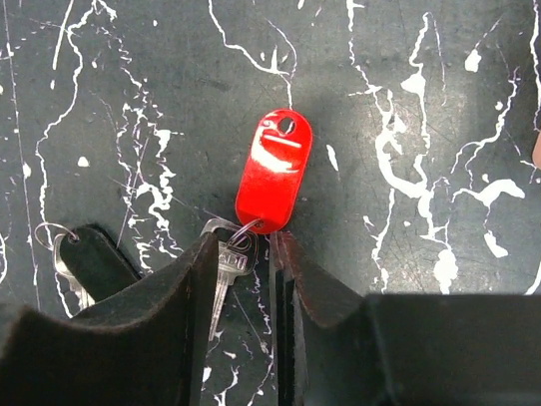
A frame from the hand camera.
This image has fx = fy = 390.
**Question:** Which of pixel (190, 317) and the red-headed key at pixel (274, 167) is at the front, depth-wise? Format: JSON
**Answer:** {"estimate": "pixel (190, 317)"}

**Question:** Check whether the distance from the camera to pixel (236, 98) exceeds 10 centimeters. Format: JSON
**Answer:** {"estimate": true}

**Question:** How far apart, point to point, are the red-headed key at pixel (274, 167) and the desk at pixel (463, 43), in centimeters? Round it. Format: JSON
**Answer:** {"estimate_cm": 8}

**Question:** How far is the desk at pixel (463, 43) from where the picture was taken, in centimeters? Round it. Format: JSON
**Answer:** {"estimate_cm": 14}

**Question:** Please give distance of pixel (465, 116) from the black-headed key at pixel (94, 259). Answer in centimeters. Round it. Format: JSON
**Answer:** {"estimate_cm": 16}

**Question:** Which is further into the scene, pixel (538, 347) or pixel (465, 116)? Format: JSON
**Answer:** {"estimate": "pixel (465, 116)"}

